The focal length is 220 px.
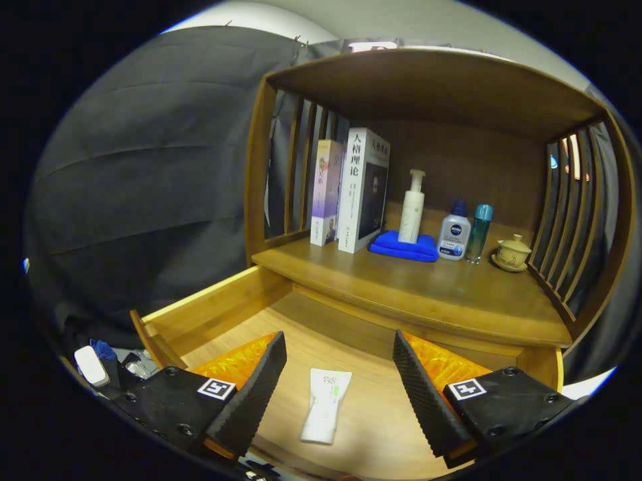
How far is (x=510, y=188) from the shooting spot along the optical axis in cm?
34.9

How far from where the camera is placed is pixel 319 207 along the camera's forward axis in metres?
0.43

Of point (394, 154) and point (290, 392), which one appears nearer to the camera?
point (290, 392)

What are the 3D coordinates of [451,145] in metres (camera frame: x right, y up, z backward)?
(0.304, 0.269, -0.410)

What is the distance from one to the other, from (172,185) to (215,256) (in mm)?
410

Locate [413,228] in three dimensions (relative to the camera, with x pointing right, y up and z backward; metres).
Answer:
(0.188, 0.029, -0.420)

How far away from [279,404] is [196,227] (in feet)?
2.74

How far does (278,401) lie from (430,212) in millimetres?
532

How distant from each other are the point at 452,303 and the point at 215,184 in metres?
0.93

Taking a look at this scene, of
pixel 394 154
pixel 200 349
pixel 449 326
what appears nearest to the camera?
pixel 449 326

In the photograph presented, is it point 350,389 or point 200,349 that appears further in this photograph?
point 200,349

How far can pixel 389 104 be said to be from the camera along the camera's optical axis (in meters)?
0.38

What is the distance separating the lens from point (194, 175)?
75.3cm

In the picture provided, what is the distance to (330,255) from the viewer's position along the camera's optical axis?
405 millimetres

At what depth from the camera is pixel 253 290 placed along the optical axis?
14.93 inches

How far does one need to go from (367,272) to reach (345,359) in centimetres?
16.2

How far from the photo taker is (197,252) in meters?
0.84

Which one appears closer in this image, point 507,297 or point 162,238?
point 507,297

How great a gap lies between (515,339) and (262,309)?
0.42m

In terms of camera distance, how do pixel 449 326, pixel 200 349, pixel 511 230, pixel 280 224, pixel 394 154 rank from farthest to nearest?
1. pixel 280 224
2. pixel 394 154
3. pixel 511 230
4. pixel 200 349
5. pixel 449 326

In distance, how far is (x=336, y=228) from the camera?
468mm

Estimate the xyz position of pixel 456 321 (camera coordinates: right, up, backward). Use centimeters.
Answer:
(15.3, -10.6, -19.9)

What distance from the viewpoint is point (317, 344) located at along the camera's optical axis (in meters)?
0.32
